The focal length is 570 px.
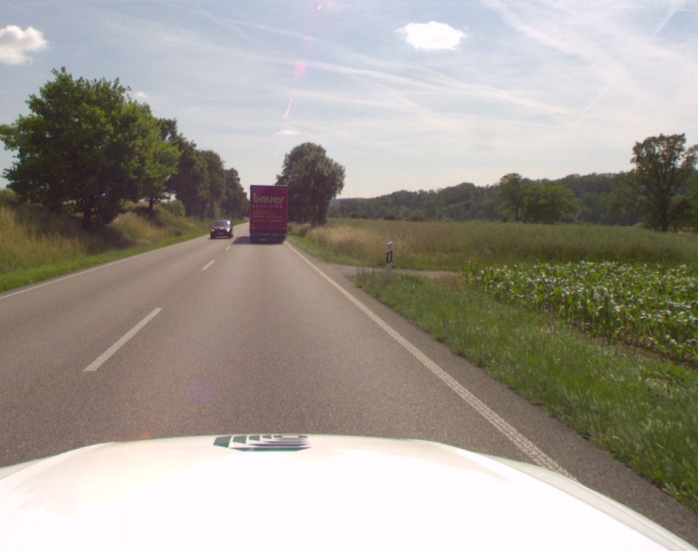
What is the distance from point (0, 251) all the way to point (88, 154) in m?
9.72

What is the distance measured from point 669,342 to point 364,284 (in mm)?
5657

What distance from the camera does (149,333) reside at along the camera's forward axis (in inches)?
298

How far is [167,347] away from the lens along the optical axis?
268 inches

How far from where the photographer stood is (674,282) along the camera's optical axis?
1480 centimetres

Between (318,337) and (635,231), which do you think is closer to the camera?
(318,337)

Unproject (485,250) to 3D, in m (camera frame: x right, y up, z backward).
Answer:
(5.08, 1.04, -23.66)

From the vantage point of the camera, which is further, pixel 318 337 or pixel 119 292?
pixel 119 292

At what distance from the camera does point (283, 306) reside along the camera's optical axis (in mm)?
10201

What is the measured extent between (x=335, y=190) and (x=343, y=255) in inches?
1348

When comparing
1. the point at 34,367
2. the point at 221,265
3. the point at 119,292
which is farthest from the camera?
the point at 221,265

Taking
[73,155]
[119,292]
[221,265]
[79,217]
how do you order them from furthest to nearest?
[79,217], [73,155], [221,265], [119,292]

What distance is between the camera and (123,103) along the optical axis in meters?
27.4

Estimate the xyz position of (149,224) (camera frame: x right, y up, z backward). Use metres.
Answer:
(-17.19, 4.26, -46.74)

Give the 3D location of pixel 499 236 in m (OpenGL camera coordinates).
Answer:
(5.88, 1.66, -24.70)

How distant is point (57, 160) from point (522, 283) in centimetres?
2248

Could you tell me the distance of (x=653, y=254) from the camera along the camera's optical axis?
24.7 meters

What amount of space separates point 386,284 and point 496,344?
532 cm

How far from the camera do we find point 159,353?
6447mm

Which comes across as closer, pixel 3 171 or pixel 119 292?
pixel 119 292

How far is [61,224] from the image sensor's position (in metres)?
26.8

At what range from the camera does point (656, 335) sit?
9317mm

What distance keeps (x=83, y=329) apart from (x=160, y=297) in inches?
128
